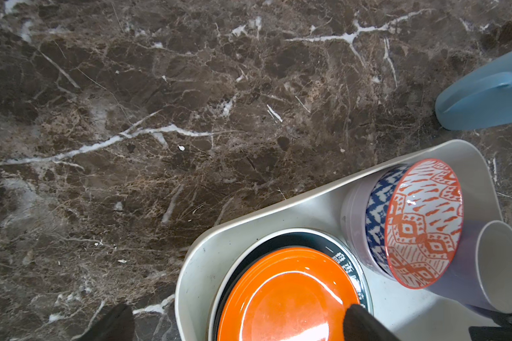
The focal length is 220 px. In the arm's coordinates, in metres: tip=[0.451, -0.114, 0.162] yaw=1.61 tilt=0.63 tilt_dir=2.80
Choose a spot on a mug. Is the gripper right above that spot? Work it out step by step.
Mug: at (498, 272)
Going straight down, the gripper lands at: (199, 258)
Offset right in the image ~ 0.328 m
Offset up in the image ~ -0.020 m
Image right, in the arm's axes = (cos(yaw), sin(yaw)) = (cos(1.61), sin(1.61)) = (-0.039, 0.999)
Image up, in the arm's axes = (-sin(yaw), cos(yaw)) = (-0.999, -0.039)
Move = offset right * image right + offset up * image up = 0.328 * (-0.039, 0.999) + (-0.020) * (-0.999, -0.039) = (0.007, 0.328) m
Goal = tip + move = (0.451, -0.114) + (0.007, 0.328) = (0.458, 0.214) m
Distance to move = sqrt(0.007**2 + 0.328**2) = 0.328 m
Lined up (within 0.02 m)? 0.328 >= 0.02, so no
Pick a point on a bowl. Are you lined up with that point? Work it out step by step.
Bowl: at (315, 241)
Going straight down, the gripper lands at: (199, 258)
Offset right in the image ~ 0.118 m
Offset up in the image ~ 0.016 m
Image right, in the arm's axes = (cos(yaw), sin(yaw)) = (cos(1.61), sin(1.61)) = (-0.039, 0.999)
Image up, in the arm's axes = (-sin(yaw), cos(yaw)) = (-0.999, -0.039)
Move = offset right * image right + offset up * image up = 0.118 * (-0.039, 0.999) + 0.016 * (-0.999, -0.039) = (-0.021, 0.117) m
Goal = tip + move = (0.451, -0.114) + (-0.021, 0.117) = (0.430, 0.003) m
Distance to move = sqrt((-0.021)**2 + 0.117**2) = 0.119 m
Lined up (within 0.02 m)? 0.119 >= 0.02, so no
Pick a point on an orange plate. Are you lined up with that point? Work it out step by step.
Orange plate: at (279, 337)
Going straight down, the gripper lands at: (199, 258)
Offset right in the image ~ 0.073 m
Offset up in the image ~ -0.067 m
Image right, in the arm's axes = (cos(yaw), sin(yaw)) = (cos(1.61), sin(1.61)) = (-0.039, 0.999)
Image up, in the arm's axes = (-sin(yaw), cos(yaw)) = (-0.999, -0.039)
Move = offset right * image right + offset up * image up = 0.073 * (-0.039, 0.999) + (-0.067) * (-0.999, -0.039) = (0.064, 0.076) m
Goal = tip + move = (0.451, -0.114) + (0.064, 0.076) = (0.515, -0.038) m
Distance to move = sqrt(0.064**2 + 0.076**2) = 0.099 m
Lined up (within 0.02 m)? 0.099 >= 0.02, so no
